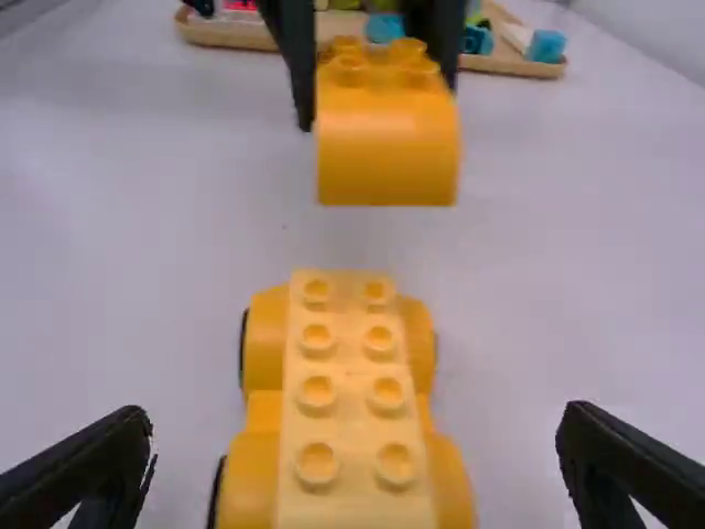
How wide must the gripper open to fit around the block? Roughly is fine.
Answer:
0.03 m
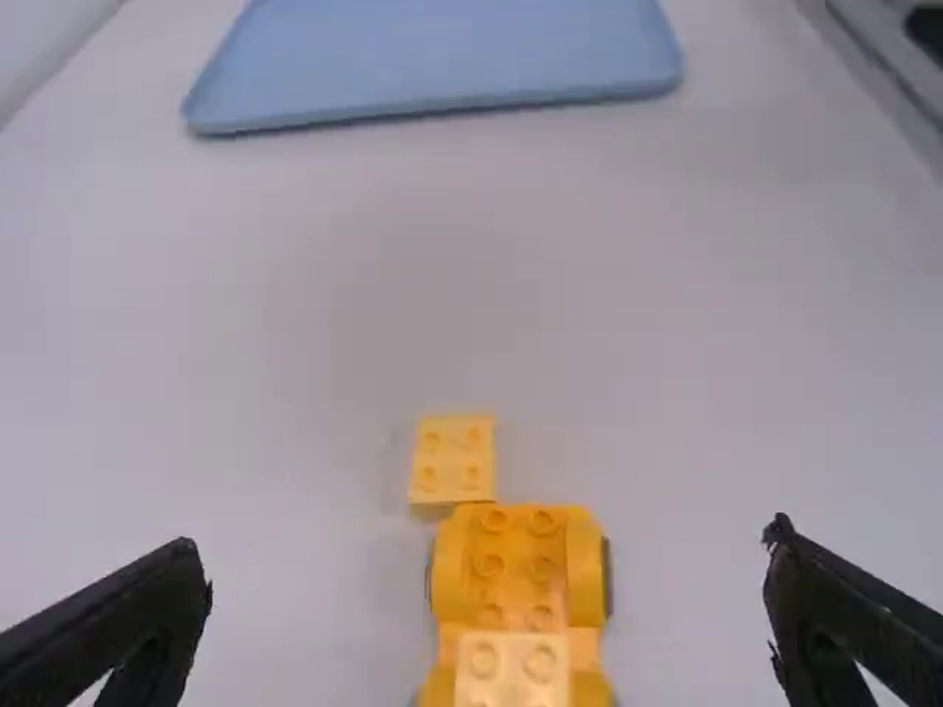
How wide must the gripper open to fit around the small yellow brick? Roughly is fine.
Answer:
0.03 m
